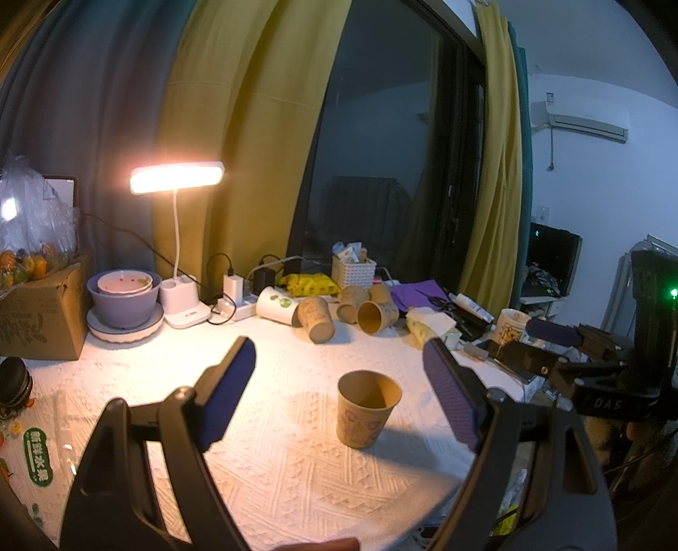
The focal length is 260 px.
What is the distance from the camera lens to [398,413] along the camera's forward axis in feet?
1.076

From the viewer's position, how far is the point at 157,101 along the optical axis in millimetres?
312

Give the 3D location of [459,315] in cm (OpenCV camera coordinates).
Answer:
(32.7, 11.1, 63.2)

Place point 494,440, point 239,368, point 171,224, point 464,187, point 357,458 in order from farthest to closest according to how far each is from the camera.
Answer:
1. point 464,187
2. point 171,224
3. point 357,458
4. point 239,368
5. point 494,440

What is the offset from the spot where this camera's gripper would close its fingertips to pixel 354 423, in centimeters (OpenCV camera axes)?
(1.9, 12.5, 11.5)

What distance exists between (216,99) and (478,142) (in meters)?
1.193

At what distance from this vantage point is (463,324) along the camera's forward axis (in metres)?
0.598

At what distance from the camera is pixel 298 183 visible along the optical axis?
598 mm

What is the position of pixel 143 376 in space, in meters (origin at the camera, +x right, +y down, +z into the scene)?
(-0.287, 0.151, 0.281)

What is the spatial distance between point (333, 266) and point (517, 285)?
3.085 ft

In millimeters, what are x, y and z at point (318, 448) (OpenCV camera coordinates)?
(-22, 205, 254)

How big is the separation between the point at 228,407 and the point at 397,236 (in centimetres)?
113.4

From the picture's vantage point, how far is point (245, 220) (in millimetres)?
556

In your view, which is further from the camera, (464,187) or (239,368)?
(464,187)

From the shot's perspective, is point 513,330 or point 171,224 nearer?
point 171,224

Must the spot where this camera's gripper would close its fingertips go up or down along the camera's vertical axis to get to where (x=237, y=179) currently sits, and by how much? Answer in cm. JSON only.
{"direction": "up", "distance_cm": 23.9}

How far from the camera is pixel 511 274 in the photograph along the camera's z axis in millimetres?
1065

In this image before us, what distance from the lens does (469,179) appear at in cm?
109.7

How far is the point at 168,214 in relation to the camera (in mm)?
422

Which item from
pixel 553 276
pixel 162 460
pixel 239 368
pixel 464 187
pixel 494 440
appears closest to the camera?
pixel 494 440

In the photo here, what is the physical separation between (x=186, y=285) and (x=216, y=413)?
0.489 meters

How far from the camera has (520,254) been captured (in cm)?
104.1

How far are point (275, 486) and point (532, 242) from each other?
6.746 ft

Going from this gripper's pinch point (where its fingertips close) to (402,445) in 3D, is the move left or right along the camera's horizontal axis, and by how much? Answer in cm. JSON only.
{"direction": "right", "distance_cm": 8.2}

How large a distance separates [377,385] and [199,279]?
1.445 ft

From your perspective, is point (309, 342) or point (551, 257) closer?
point (309, 342)

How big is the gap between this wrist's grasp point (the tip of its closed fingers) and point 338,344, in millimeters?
384
